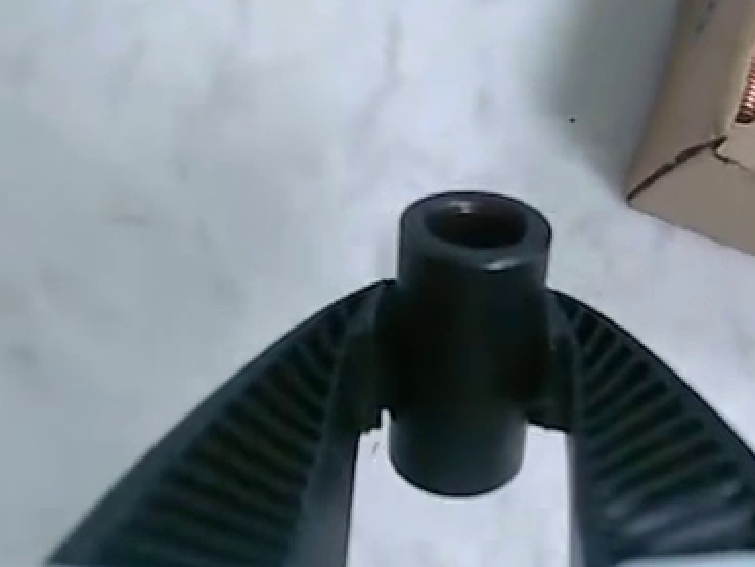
1. Tell me the actual length of the black sleeve at pixel (469, 365). Use cm. Reply in plain English.
I'd guess 4.2 cm.
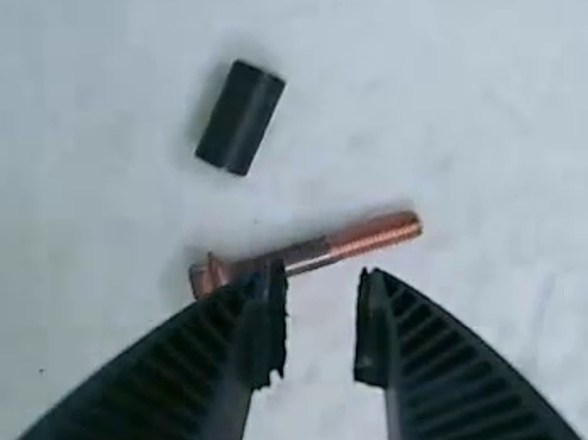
2. Tell me the actual length of the sleeve at pixel (238, 117). Use cm. Reply in plain English.
I'd guess 3.3 cm.
